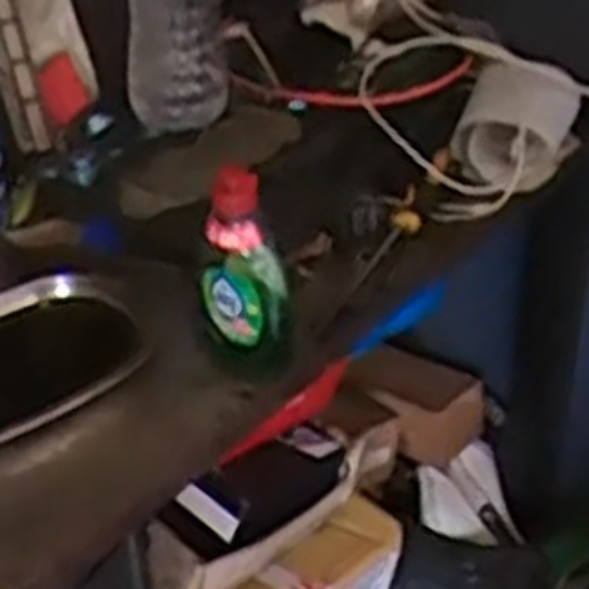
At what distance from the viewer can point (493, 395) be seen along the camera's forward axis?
1505mm

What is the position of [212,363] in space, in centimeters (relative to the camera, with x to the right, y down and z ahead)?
(-6.1, 5.1, 97.9)

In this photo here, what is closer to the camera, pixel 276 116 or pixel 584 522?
pixel 276 116

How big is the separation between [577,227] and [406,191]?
303 millimetres

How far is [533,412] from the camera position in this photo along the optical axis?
1.468 metres

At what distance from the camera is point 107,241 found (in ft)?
3.596

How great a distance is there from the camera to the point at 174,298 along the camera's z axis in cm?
100.3

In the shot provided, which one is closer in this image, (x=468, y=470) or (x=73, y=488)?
(x=73, y=488)

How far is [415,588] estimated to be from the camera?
1402mm

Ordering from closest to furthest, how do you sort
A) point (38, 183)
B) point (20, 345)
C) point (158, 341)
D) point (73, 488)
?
point (73, 488) < point (158, 341) < point (38, 183) < point (20, 345)

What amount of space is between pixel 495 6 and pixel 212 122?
319mm

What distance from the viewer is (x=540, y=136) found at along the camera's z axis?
107.0 cm

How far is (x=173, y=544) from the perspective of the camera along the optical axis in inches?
43.33

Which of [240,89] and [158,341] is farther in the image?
[240,89]

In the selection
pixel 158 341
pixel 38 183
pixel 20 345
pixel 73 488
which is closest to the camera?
pixel 73 488

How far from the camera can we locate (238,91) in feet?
3.770

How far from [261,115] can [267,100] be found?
0.073 feet

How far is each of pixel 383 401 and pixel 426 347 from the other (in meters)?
0.092

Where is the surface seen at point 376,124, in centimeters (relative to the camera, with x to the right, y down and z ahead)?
(6.8, -14.2, 109.6)

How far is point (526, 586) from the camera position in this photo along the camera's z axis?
149.1cm

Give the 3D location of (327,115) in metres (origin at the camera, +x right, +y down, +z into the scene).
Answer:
(0.027, -0.151, 1.102)

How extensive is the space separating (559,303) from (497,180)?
327mm

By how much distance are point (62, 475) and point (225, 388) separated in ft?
0.460
